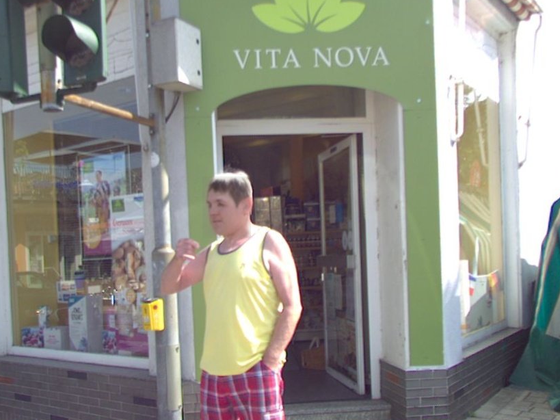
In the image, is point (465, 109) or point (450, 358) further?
point (465, 109)

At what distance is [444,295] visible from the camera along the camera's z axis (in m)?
4.87

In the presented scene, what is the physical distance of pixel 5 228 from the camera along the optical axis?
19.8ft

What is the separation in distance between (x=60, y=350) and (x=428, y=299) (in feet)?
10.4

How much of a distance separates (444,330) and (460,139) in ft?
4.49

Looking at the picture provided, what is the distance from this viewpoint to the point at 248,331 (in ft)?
9.58

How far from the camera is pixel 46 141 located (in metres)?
6.51

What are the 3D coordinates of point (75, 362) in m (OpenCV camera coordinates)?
(-1.69, 1.22, 5.41)

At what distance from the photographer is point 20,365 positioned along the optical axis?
5871 millimetres

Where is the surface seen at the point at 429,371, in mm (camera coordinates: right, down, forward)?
(1025, 1096, 4820)

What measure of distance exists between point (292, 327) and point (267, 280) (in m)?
0.23

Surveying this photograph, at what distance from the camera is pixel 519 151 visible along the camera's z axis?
7.06 meters

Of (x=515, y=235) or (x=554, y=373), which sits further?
(x=515, y=235)

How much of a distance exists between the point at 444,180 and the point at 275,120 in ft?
4.26

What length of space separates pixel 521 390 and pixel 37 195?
187 inches

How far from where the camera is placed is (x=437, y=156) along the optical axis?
496 centimetres

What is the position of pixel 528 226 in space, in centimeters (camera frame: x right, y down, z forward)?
(245, 17, 714)

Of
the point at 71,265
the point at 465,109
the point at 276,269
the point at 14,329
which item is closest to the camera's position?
the point at 276,269

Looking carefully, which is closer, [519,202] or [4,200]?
[4,200]

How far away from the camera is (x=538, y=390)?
6.16 m

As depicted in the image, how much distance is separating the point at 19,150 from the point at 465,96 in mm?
3917

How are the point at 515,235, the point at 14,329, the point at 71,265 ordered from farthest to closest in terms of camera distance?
the point at 515,235
the point at 71,265
the point at 14,329

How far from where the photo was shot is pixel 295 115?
230 inches
